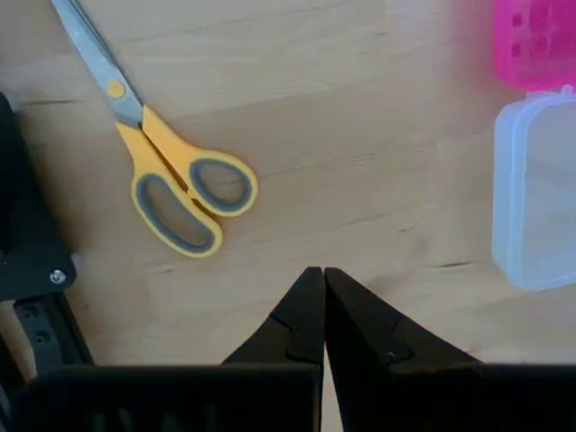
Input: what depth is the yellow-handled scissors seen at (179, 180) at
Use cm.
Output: 25.4 centimetres
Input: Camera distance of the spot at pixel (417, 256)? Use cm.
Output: 29.6 centimetres
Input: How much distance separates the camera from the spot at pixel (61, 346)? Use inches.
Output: 10.3 inches
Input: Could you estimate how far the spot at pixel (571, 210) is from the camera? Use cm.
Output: 29.1 centimetres
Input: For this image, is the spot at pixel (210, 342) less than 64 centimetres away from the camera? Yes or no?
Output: yes
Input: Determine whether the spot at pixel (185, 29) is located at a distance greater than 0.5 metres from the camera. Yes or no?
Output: no
